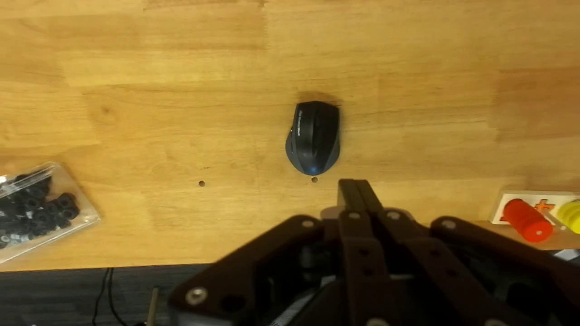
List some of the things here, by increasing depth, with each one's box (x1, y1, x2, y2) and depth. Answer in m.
1. black computer mouse: [285, 101, 340, 176], 0.388 m
2. red disc: [503, 199, 553, 242], 0.433 m
3. small black plastic part: [7, 190, 27, 204], 0.462 m
4. small black plastic part: [25, 184, 49, 199], 0.463 m
5. small black plastic part: [23, 197, 43, 211], 0.467 m
6. clear plastic box: [0, 162, 100, 263], 0.469 m
7. small black plastic part: [43, 200, 61, 215], 0.473 m
8. small black plastic part: [56, 193, 77, 208], 0.473 m
9. small black plastic part: [32, 210, 57, 231], 0.476 m
10. wooden toy board: [490, 191, 580, 225], 0.478 m
11. small black plastic part: [60, 206, 80, 220], 0.483 m
12. small black plastic part: [56, 216, 72, 229], 0.485 m

